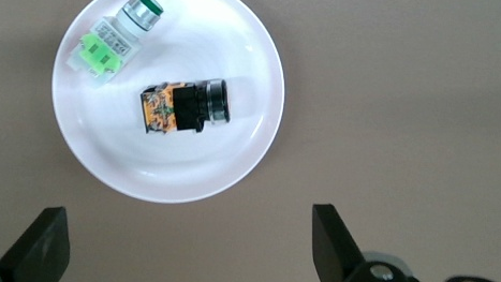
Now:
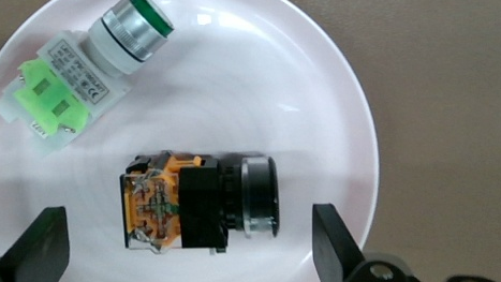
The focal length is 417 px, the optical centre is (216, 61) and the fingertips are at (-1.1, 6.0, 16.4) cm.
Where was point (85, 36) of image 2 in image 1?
[113, 19]
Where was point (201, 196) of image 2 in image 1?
[185, 101]
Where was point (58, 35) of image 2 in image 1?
[100, 19]
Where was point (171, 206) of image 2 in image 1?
[169, 108]
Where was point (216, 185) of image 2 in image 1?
[193, 95]
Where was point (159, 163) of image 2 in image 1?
[161, 87]
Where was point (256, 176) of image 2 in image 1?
[215, 89]
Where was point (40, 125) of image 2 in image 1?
[94, 70]
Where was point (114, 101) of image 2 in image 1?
[133, 53]
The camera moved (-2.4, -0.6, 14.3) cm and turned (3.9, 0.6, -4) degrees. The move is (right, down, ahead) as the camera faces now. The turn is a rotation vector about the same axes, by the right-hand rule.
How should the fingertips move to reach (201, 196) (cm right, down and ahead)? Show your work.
Match in image 1: (185, 101)
Lens distortion: small
Corrected for the turn = (185, 101) rotated by (-3.9, -0.6, 4) degrees = (177, 127)
Shift in y = 127 − 196 = -69 px
Pixels from centre = 127 − 61 = 66 px
Depth = (focal length × move down − pixels from centre × move ahead) / shift = (417 × (-0.6) − 66 × 14.3) / (-69) = (-250.2 − 943.8) / (-69) = -1194 / (-69) = 17.3 cm
Right of the camera = (x − centre x) × depth / focal length = (201 − 216) × 17.3 / 417 = -0.6 cm
Down from the camera = (y − centre y) × depth / focal length = (196 − 61) × 17.3 / 417 = 5.6 cm
From the fingertips = (right, down, depth) − fingertips = (-0.6, 5.6, 17.3) − (-1.1, 6.0, 16.4) = (0.5, -0.4, 0.9) cm
Between the fingers? maybe
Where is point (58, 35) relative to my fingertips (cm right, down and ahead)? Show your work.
Match in image 1: (100, 19)
Lens distortion: small
Corrected for the turn = (100, 19) rotated by (-3.9, -0.6, 4) degrees = (98, 39)
Shift in x = 98 − 58 = 40 px
Pixels from centre = 98 − 216 = -118 px
Depth = (focal length × move right − pixels from centre × move ahead) / shift = (417 × (-2.4) − (-118) × 14.3) / 40 = (-1000.8 − (-1687.4)) / 40 = 686.6 / 40 = 17.2 cm
Right of the camera = (x − centre x) × depth / focal length = (58 − 216) × 17.2 / 417 = -6.5 cm
Down from the camera = (y − centre y) × depth / focal length = (35 − 61) × 17.2 / 417 = -1.1 cm
From the fingertips = (right, down, depth) − fingertips = (-6.5, -1.1, 17.2) − (-1.1, 6.0, 16.4) = (-5.4, -7.1, 0.8) cm
Between the fingers? no
